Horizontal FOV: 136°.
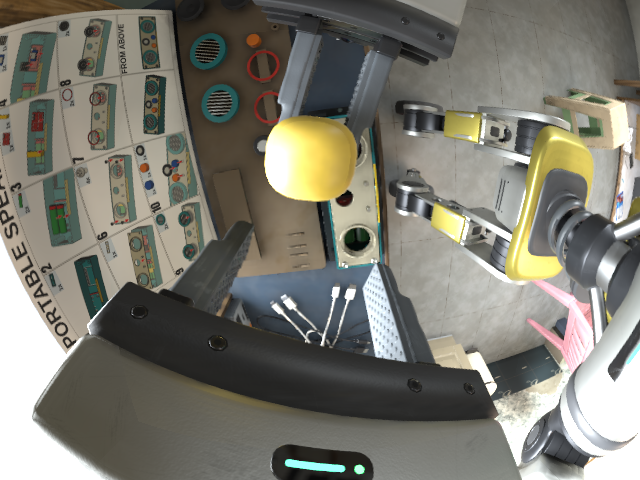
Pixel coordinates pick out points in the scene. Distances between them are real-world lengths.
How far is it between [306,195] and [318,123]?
0.080 ft

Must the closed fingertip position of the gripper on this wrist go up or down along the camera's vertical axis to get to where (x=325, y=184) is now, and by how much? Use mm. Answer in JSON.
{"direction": "up", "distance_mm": 28}

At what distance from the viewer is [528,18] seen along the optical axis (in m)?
0.785

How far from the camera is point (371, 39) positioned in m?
0.129

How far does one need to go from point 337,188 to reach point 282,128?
0.089ft

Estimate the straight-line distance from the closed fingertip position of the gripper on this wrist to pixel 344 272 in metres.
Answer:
0.308

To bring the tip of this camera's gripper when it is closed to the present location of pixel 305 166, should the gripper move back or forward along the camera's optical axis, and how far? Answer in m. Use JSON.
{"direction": "back", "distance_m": 0.069}

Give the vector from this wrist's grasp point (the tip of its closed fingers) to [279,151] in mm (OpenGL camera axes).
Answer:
(-8, 39, 70)

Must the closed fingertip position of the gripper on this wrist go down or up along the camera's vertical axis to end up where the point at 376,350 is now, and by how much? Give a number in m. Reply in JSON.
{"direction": "down", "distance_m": 0.040}

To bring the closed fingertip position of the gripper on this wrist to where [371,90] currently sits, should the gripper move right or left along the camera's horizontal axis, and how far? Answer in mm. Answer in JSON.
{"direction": "right", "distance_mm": 34}

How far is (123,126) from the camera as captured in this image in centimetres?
26.0

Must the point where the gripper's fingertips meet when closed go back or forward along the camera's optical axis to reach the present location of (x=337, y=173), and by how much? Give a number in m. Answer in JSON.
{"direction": "back", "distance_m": 0.067}

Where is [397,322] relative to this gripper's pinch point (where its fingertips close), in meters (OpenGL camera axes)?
(0.037, -0.024, 0.046)

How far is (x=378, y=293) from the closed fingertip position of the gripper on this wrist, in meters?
0.043

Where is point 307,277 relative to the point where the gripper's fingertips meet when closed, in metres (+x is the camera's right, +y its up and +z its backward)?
(-0.017, -0.054, -0.306)

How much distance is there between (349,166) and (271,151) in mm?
26

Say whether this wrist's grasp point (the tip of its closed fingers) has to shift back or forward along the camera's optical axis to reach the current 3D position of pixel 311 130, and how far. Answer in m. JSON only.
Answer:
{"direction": "back", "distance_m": 0.073}

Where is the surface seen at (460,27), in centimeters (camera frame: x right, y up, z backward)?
(67.9, 102.7, -88.4)

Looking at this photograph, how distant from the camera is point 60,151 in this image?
194mm

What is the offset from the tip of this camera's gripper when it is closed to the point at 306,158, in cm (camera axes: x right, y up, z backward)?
(0.1, 3.6, 7.0)
